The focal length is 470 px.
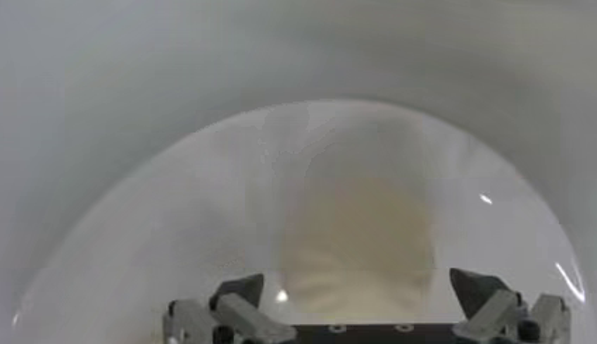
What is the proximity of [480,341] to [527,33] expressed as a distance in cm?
20.7

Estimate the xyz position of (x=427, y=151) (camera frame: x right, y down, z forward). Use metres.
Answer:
(0.068, -0.011, 0.239)

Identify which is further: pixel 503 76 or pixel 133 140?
pixel 503 76

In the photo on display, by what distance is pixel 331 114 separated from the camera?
0.223 metres

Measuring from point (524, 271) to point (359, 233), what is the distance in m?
0.101

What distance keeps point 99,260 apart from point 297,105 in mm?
113

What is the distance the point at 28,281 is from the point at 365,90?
190mm

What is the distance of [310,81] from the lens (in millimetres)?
249

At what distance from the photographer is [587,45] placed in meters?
0.282

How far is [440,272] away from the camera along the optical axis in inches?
10.15

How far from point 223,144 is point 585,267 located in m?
0.240

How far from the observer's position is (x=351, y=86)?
0.831 feet

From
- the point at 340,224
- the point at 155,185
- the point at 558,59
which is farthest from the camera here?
the point at 558,59

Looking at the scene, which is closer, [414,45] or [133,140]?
[133,140]

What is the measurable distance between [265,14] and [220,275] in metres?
0.135

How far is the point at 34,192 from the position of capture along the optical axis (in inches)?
8.88

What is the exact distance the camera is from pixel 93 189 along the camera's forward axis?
0.755 ft

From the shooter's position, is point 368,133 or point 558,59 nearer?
point 368,133

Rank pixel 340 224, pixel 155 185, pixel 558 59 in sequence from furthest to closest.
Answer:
pixel 558 59
pixel 340 224
pixel 155 185

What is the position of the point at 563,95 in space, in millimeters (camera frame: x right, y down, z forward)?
(168, -49, 279)

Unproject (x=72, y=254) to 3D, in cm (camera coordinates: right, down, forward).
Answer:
(-9.7, 3.5, 20.8)

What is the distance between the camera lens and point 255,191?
0.231m

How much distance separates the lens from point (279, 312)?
0.242 meters
